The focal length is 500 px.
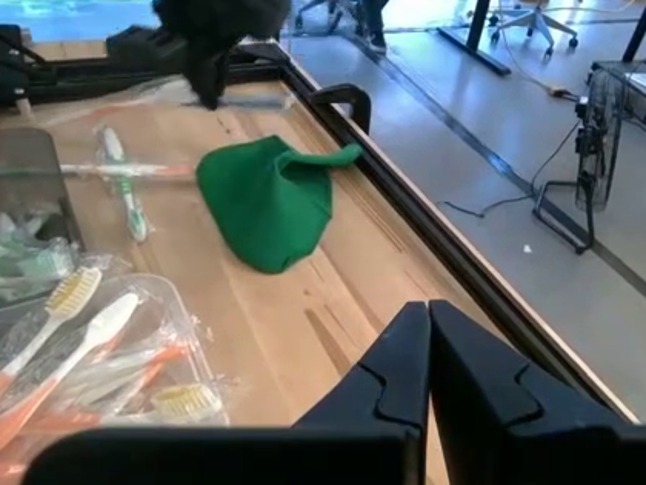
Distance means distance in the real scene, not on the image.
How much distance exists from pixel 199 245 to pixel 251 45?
1.353ft

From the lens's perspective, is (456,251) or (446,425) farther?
(456,251)

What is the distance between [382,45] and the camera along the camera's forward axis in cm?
327.6

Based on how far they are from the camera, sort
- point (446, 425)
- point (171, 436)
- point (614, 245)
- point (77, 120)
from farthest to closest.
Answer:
point (614, 245)
point (77, 120)
point (446, 425)
point (171, 436)

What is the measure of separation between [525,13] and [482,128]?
1.934 metres

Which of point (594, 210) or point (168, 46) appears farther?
point (594, 210)

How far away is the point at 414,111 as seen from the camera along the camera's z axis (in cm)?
263.1

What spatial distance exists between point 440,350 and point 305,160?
1.387ft

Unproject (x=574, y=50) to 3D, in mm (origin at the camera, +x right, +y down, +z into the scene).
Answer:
(1960, -1504, 3633)

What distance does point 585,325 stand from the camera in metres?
1.562

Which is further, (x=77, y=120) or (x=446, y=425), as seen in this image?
(x=77, y=120)

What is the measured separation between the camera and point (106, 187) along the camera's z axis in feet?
1.676

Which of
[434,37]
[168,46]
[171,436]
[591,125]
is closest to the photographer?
[171,436]

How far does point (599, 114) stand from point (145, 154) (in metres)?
1.750

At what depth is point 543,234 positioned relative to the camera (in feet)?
6.249

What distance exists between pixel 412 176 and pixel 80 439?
2.187 metres

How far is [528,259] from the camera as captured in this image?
178.8 centimetres

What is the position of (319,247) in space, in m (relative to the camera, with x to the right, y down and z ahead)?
(-0.002, 0.004, 0.466)

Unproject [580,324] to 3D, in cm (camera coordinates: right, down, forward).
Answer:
(85.6, 27.2, 156.6)

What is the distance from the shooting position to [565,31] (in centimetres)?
367.1

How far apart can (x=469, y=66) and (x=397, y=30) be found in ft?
2.314

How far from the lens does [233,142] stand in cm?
58.8

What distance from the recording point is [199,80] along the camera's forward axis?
48.3 centimetres
